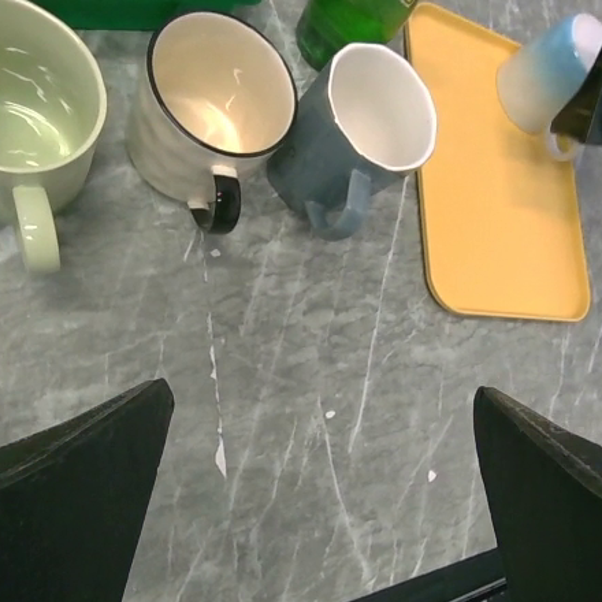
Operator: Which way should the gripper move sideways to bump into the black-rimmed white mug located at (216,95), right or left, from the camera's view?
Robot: left
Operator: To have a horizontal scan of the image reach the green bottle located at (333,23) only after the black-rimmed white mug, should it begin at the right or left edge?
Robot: left
